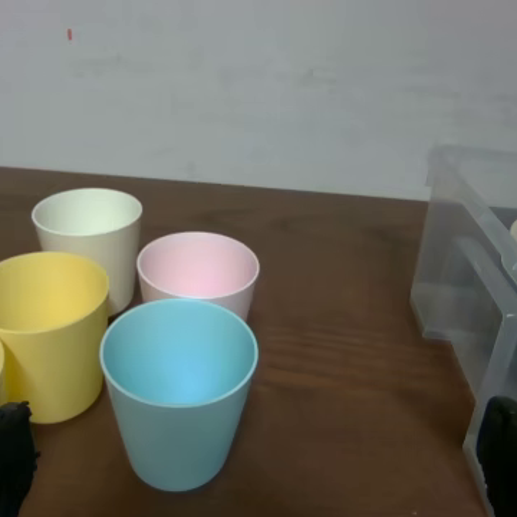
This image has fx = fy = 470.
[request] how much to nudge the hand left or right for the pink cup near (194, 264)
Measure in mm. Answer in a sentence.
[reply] The lateral offset of the pink cup near (194, 264) from the gripper fingertips is 38 mm to the left.
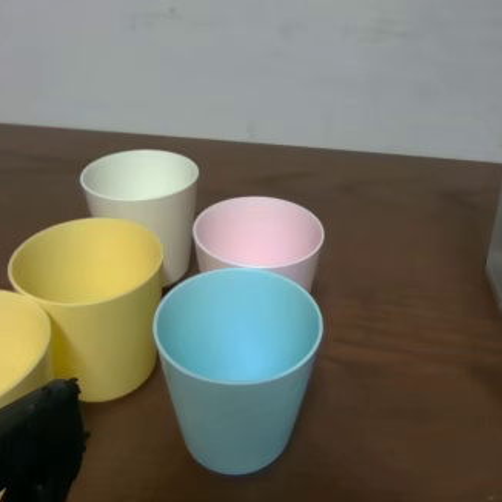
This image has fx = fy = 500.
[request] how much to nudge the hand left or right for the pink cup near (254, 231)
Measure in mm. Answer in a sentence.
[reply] The lateral offset of the pink cup near (254, 231) from the gripper fingertips is 38 mm to the left.
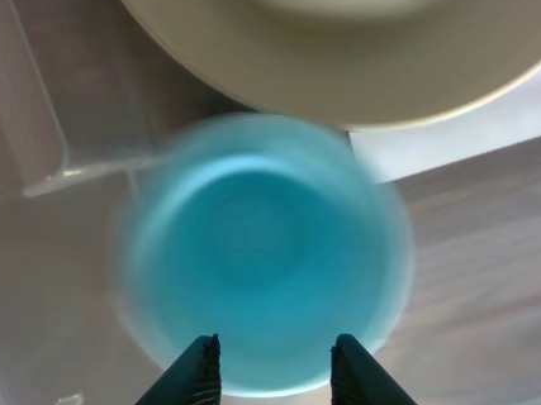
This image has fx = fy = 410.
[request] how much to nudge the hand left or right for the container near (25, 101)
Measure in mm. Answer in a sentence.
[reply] The lateral offset of the container near (25, 101) from the gripper fingertips is 120 mm to the left.
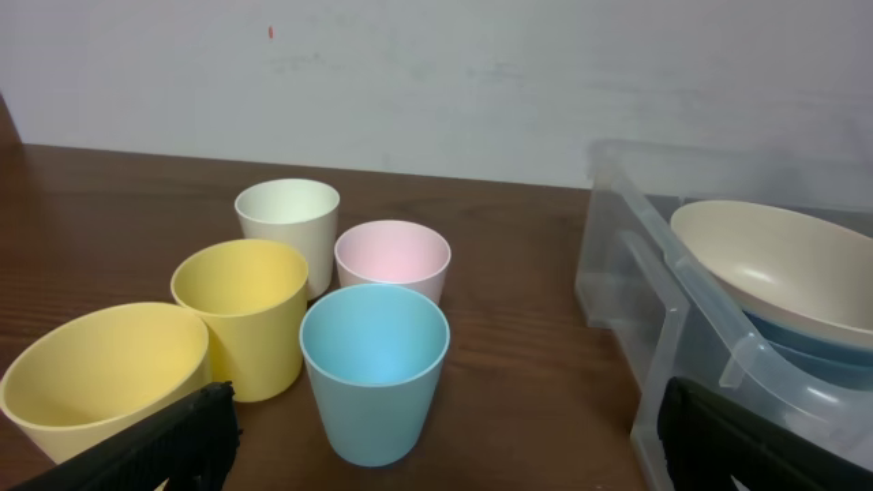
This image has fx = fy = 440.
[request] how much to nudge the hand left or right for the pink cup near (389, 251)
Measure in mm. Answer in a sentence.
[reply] The lateral offset of the pink cup near (389, 251) from the gripper fingertips is 38 mm to the left.
